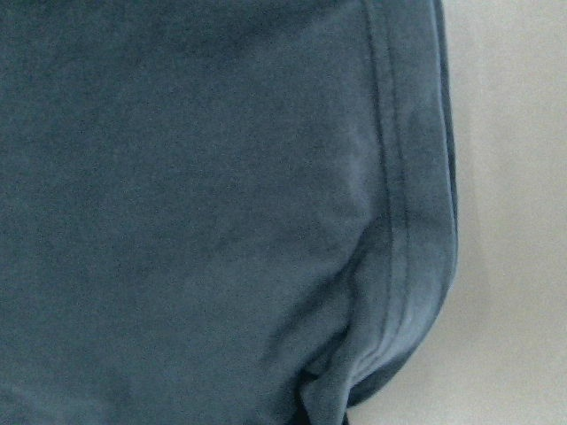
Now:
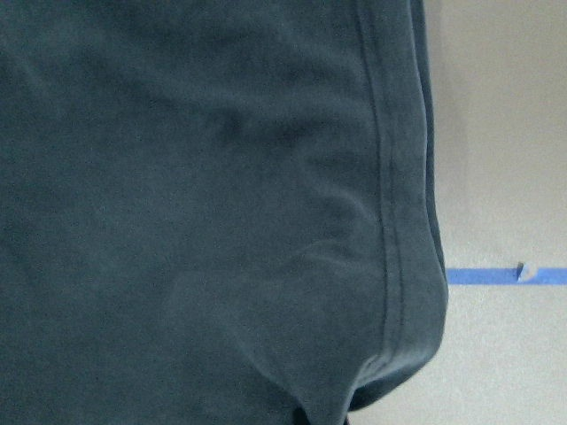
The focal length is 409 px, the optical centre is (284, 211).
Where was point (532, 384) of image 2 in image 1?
out of view
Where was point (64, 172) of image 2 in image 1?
out of view
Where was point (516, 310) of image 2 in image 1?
out of view
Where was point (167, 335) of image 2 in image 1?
out of view
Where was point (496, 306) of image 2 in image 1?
out of view
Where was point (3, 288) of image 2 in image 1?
out of view
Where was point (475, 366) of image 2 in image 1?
out of view
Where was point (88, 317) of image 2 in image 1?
out of view
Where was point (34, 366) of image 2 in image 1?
out of view
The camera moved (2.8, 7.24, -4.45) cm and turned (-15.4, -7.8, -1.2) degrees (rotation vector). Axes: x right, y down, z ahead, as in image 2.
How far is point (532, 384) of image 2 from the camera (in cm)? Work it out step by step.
Same point in image 1: out of view, so can't triangulate
Depth ≈ 24.5 cm
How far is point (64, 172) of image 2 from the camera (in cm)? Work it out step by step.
Same point in image 1: out of view, so can't triangulate
Depth ≈ 21.7 cm
